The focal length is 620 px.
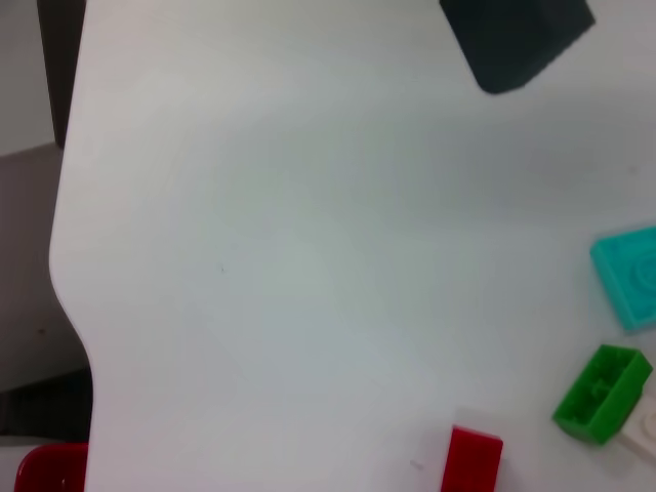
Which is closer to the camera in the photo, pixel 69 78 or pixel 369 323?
pixel 369 323

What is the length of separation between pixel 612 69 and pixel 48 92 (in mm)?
464

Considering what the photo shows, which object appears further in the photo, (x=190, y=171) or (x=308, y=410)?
(x=190, y=171)

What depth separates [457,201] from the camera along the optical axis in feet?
0.789

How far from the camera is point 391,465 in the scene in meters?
0.202

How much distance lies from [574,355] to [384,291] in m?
0.068

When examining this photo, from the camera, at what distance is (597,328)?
0.710 feet

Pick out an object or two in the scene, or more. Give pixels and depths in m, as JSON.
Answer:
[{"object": "red block", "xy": [472, 459], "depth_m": 0.195}]

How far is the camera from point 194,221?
0.244m

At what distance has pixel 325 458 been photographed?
0.205m

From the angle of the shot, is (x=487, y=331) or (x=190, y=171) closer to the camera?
(x=487, y=331)

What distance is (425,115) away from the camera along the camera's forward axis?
0.258 metres

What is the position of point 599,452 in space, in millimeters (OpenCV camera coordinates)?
(84, 64, 199)

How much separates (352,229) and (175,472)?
0.346 ft

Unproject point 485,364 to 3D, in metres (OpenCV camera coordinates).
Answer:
(0.052, 0.039, 0.214)

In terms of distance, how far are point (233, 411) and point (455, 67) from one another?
16.8cm

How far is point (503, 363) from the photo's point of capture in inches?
8.40

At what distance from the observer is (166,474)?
0.206 metres
